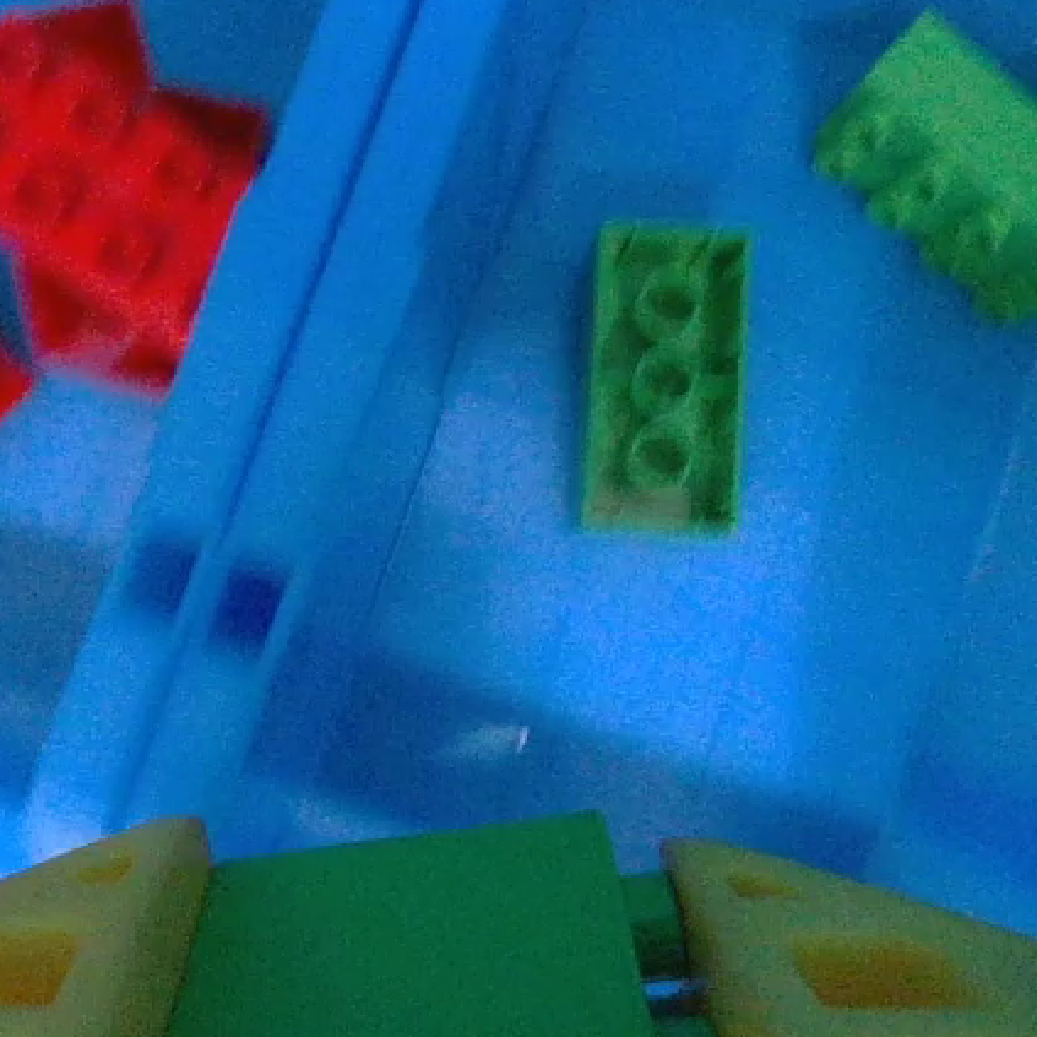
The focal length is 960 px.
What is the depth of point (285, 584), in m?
0.110
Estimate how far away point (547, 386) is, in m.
0.221
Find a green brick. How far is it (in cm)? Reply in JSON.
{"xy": [442, 967], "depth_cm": 6.8}
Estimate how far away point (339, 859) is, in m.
0.081
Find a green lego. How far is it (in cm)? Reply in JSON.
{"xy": [959, 160], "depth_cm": 19.0}
